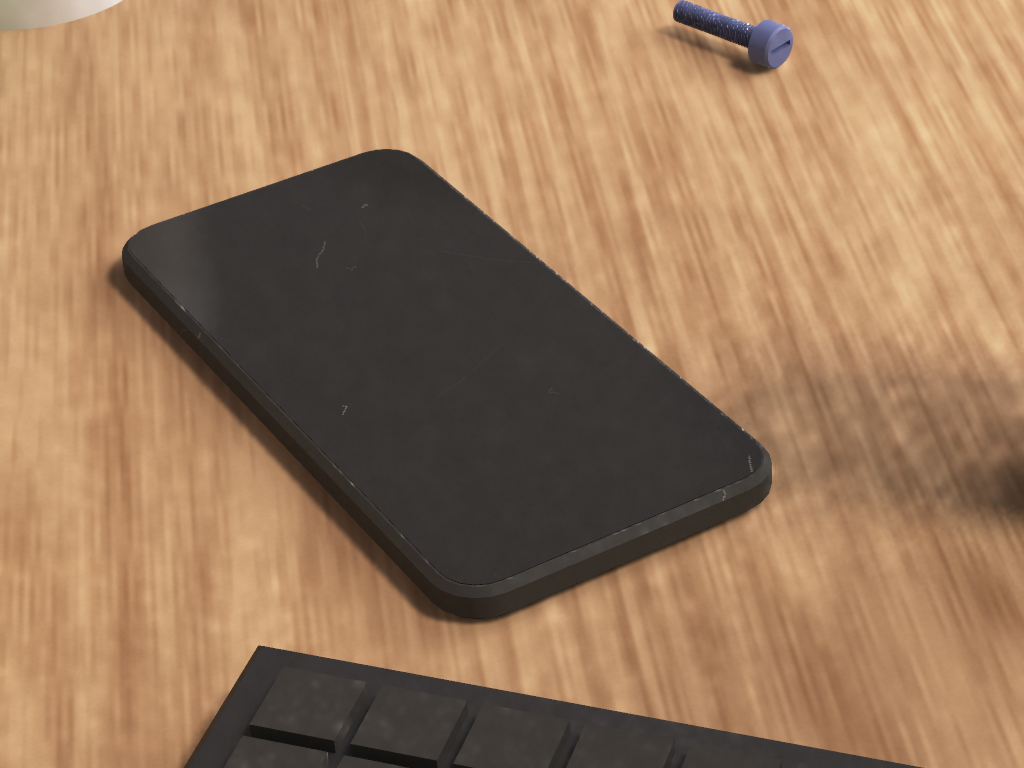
<question>What's the camera's distance to the phone at (444, 381), in millimetres? Answer in JSON.</question>
<answer>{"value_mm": 597}</answer>
<question>How far is the spot at pixel (91, 662) from where the picture was taken, in millimetres? Answer in JSON.</question>
<answer>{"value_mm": 541}</answer>
<question>So which is further, the bolt at (758, 39) or the spot at pixel (621, 731)? Answer in JSON.</question>
<answer>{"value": "bolt at (758, 39)"}</answer>
<question>For this image, determine the depth of the spot at pixel (522, 373). Use millimetres. Answer in JSON.</question>
<answer>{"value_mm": 598}</answer>
<question>From where this photo was taken, how far away is the spot at pixel (353, 711), in millimetres? Answer in JSON.</question>
<answer>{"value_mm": 502}</answer>
<question>Now find how far the spot at pixel (91, 662) is from the phone at (444, 381). Use millimetres. Answer in JSON.</question>
<answer>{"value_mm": 102}</answer>
